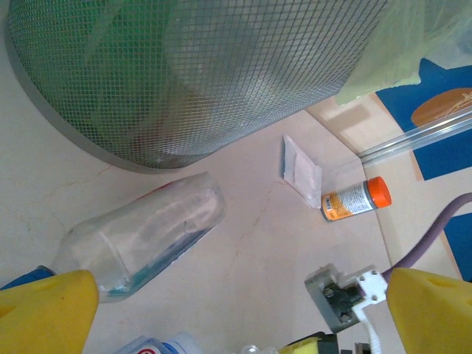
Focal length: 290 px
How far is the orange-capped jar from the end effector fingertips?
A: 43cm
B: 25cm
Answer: A
